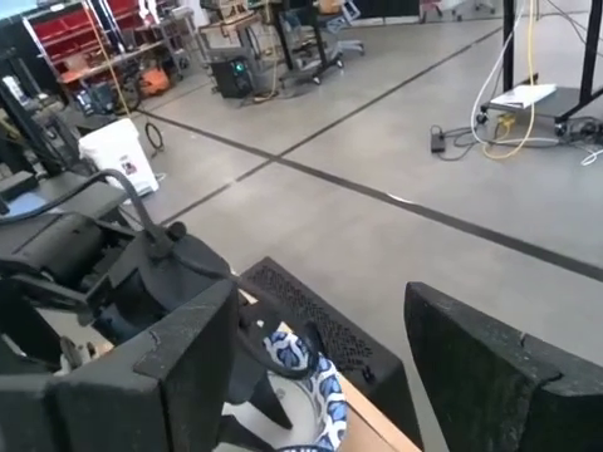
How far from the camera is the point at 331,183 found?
8.773 feet

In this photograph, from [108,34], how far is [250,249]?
3563 millimetres

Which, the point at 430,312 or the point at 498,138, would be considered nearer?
the point at 430,312

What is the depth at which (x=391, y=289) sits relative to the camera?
180.0 cm

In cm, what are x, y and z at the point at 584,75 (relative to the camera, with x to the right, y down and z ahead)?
(162.4, -86.1, 238.6)

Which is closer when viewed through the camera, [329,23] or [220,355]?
[220,355]

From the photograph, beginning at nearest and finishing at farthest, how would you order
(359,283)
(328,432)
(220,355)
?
(220,355) < (328,432) < (359,283)

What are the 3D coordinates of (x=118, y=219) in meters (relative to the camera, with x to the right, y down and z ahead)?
(-0.500, -0.018, 1.094)

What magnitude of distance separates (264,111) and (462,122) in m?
1.936

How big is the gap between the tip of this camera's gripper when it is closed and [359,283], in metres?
1.803

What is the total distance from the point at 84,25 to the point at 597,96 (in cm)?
462.1

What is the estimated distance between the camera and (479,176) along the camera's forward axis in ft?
7.723

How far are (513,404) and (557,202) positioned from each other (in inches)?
89.57

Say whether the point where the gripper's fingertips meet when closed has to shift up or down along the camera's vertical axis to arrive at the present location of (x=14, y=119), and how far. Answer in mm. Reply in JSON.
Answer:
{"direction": "up", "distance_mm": 335}

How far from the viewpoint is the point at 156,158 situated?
147.94 inches

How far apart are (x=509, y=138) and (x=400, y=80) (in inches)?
60.67

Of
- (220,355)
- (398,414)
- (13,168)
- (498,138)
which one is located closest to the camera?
(220,355)

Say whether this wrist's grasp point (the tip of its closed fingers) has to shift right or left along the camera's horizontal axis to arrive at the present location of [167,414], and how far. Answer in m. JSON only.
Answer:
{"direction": "left", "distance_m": 0.026}

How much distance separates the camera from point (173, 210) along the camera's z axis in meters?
2.837

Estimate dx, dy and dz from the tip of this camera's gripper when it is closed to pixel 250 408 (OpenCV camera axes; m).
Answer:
(-0.056, 0.159, 0.284)

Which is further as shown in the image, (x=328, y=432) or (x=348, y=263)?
(x=348, y=263)

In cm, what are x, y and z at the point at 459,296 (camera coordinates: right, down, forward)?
(63.7, 28.8, 167.0)

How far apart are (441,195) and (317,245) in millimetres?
749

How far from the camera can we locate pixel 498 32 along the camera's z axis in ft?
14.036

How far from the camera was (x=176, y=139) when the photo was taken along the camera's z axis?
4051 millimetres

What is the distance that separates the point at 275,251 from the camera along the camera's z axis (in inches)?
87.60

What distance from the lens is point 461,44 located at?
422.3 centimetres
